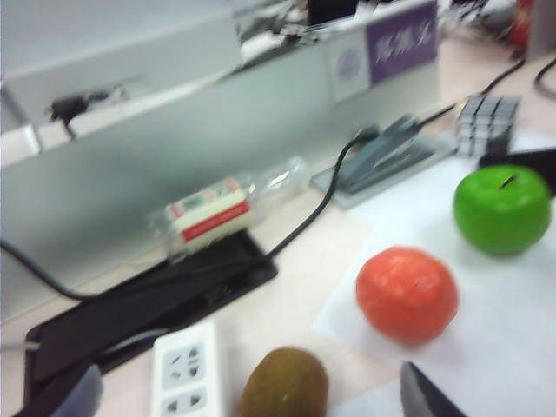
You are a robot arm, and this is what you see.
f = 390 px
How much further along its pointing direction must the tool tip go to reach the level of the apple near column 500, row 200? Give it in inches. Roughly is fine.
Looks like 9 inches.
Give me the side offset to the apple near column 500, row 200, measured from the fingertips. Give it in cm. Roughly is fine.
Probably 19 centimetres to the right.
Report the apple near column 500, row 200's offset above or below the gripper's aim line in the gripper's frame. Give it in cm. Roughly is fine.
The up/down offset of the apple near column 500, row 200 from the tool axis, in the gripper's own frame, is 8 centimetres down.
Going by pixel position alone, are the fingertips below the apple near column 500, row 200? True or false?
True.
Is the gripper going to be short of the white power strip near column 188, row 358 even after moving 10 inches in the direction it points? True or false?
false
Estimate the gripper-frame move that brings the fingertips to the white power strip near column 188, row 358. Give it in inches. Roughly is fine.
Move the gripper 3 inches to the left, 7 inches down and 6 inches forward.
